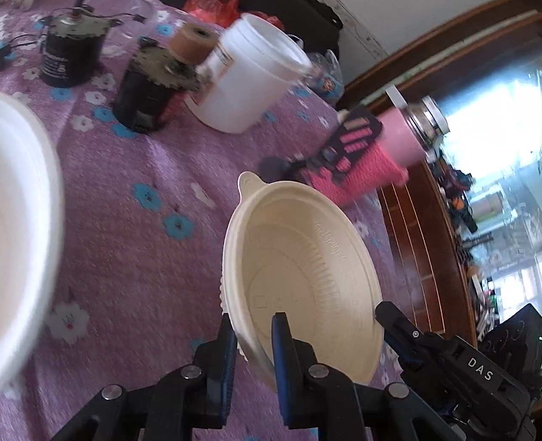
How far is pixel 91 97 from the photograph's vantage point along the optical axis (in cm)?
16.9

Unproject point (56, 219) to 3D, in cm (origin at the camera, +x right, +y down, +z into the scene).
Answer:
(-8.5, -0.4, 7.8)

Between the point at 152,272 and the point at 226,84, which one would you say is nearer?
the point at 152,272

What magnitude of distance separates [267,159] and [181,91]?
5.33 inches

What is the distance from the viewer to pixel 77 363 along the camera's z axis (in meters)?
0.098

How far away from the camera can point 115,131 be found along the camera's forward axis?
174mm

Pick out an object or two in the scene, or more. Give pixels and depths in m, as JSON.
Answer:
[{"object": "white tub", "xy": [250, 80], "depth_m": 0.203}, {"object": "cream plastic bowl", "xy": [306, 280], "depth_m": 0.185}, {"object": "purple floral tablecloth", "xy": [136, 263], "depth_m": 0.149}]

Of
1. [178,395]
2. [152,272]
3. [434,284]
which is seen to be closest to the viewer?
[178,395]

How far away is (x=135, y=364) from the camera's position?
121mm

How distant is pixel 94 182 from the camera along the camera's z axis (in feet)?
0.484

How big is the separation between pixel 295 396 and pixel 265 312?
0.093 m

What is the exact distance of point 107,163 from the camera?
6.28 inches

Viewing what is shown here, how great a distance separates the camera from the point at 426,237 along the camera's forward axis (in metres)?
0.823

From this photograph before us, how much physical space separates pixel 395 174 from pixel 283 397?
0.276 meters

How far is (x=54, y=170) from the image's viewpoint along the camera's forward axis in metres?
0.081

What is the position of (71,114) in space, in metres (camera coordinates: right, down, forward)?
(-0.154, -0.092, 0.150)

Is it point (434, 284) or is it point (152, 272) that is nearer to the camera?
point (152, 272)

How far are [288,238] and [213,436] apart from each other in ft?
0.496
